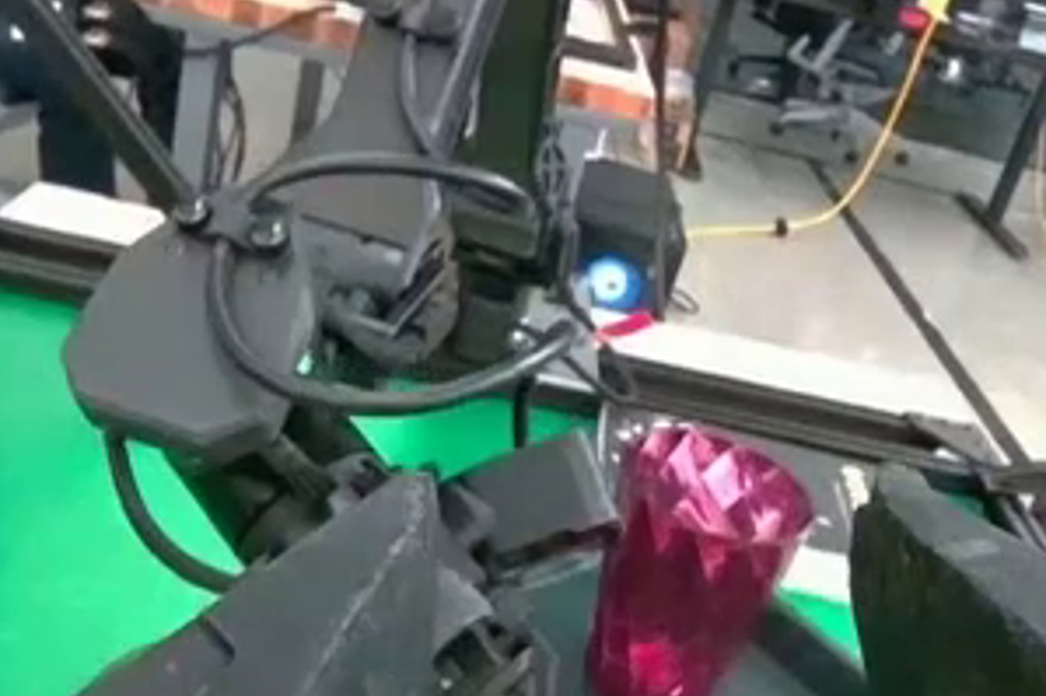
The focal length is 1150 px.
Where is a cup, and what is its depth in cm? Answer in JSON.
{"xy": [697, 571], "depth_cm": 46.4}
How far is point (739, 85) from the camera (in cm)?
375.6
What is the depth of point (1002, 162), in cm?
409.2
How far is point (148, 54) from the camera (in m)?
1.604
